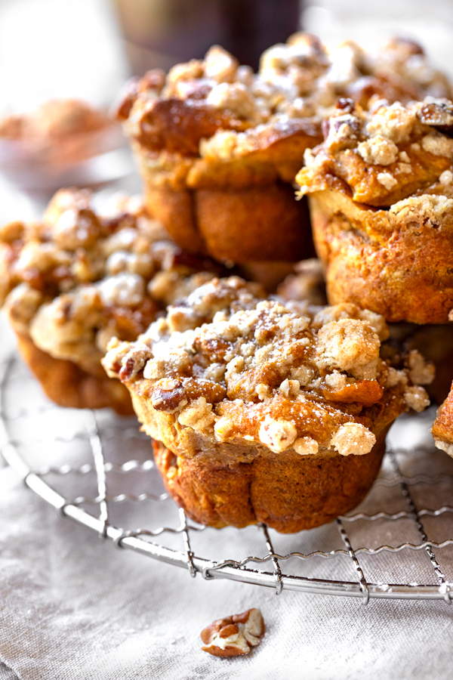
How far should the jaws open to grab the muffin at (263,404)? Roughly 7.6 cm
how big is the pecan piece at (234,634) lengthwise Roughly 1.8 cm
